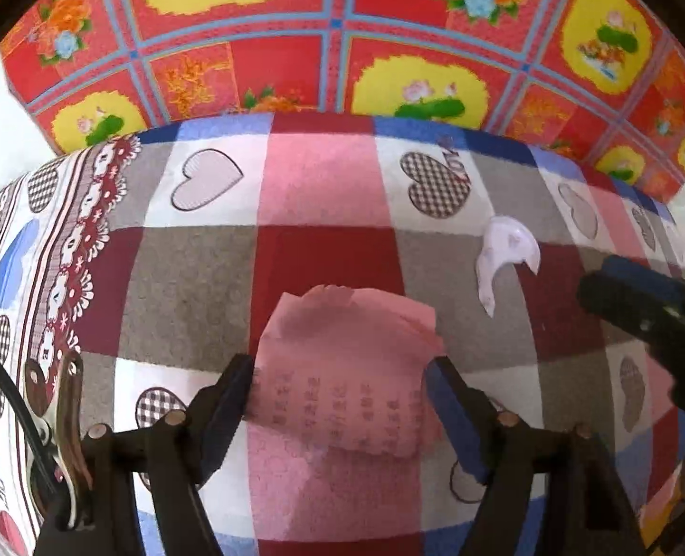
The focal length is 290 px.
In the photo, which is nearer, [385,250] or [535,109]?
[385,250]

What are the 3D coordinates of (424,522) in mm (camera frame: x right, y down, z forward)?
(38, 111, 94)

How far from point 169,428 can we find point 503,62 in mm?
284

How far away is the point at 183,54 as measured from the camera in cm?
13.8

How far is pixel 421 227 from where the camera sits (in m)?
0.16

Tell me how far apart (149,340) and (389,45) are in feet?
0.77

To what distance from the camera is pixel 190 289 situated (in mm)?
134

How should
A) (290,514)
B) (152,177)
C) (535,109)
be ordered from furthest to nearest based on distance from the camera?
(535,109) > (152,177) > (290,514)

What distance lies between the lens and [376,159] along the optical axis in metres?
0.18

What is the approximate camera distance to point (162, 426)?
0.06 meters

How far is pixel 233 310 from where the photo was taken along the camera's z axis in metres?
0.13

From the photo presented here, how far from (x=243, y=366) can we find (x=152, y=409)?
6.1cm

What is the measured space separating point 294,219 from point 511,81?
20.8cm

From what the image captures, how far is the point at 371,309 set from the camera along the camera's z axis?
0.12m

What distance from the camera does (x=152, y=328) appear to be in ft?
0.40

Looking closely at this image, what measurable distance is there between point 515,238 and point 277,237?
0.479ft

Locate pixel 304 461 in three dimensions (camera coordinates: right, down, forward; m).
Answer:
(-0.016, 0.078, 0.105)

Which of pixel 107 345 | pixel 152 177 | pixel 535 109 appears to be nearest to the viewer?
pixel 107 345

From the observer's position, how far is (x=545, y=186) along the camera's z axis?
0.628ft

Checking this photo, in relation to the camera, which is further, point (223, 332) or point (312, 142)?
point (312, 142)

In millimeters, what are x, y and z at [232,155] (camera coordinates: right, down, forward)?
(-74, -83, 174)

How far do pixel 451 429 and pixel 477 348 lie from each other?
61mm

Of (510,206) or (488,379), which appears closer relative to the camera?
(488,379)
